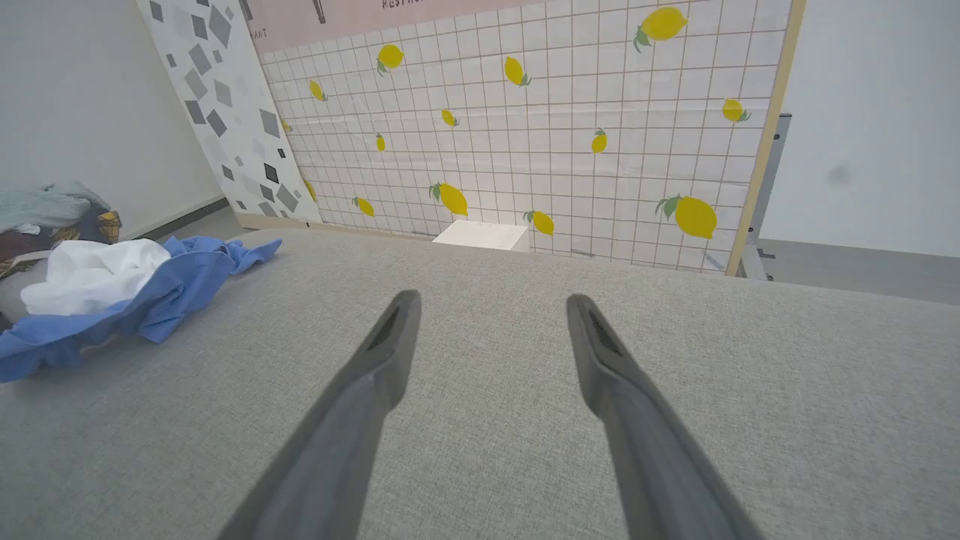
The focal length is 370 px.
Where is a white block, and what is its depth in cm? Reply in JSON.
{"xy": [468, 233], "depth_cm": 97.7}
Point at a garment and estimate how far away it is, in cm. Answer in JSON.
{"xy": [71, 332], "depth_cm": 27.7}
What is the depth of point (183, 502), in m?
0.21
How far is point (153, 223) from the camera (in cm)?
169.0
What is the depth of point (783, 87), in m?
0.60
